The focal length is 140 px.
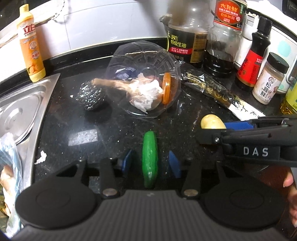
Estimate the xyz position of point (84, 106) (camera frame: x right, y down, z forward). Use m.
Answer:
(-0.108, -0.020, 0.208)

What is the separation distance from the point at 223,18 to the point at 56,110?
0.392 meters

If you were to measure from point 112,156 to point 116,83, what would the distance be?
9.6 cm

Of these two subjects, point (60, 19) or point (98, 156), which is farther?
point (60, 19)

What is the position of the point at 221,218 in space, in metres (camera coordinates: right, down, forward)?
(0.028, 0.039, 0.038)

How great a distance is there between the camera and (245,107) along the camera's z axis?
197 mm

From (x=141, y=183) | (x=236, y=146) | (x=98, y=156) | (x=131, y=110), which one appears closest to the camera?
(x=236, y=146)

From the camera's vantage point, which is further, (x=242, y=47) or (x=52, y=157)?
(x=242, y=47)

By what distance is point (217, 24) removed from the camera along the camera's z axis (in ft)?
0.747

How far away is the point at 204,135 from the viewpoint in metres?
0.158

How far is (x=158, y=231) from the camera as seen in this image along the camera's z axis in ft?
0.119

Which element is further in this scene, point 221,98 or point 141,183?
point 221,98

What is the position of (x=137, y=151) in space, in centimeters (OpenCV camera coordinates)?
(-1.6, 4.4, 17.8)

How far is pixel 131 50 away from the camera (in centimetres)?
16.3

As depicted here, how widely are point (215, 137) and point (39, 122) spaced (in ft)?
0.932

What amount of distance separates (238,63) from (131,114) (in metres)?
0.313

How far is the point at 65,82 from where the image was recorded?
285mm

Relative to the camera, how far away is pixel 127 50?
16.4 cm

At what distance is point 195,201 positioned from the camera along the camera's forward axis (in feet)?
0.170

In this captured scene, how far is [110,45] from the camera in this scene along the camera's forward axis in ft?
1.136

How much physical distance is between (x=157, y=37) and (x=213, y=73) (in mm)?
210

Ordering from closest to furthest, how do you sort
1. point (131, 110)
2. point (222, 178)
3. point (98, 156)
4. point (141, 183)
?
point (222, 178) → point (141, 183) → point (98, 156) → point (131, 110)

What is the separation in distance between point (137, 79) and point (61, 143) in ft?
0.493
